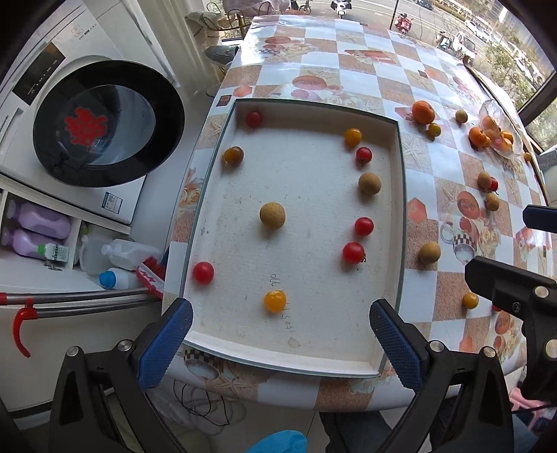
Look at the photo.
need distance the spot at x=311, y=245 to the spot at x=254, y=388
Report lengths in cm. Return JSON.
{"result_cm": 17.5}
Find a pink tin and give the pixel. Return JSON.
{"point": null}
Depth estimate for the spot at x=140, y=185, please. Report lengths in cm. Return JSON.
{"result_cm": 82.7}
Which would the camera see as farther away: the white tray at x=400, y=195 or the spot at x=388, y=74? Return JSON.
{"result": "spot at x=388, y=74"}
